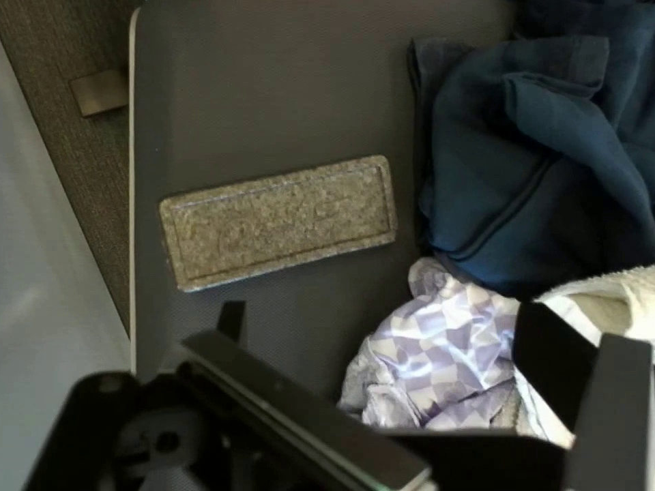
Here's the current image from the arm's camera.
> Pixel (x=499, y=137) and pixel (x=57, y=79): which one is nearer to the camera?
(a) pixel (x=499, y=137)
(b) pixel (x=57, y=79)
(a)
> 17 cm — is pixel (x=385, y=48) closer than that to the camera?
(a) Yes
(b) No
(b)
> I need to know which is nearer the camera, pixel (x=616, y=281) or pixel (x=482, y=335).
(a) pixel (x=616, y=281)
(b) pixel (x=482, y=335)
(a)
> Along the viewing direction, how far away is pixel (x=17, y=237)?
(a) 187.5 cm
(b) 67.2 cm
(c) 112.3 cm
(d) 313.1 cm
(b)
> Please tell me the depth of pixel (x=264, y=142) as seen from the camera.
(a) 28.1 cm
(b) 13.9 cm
(a)
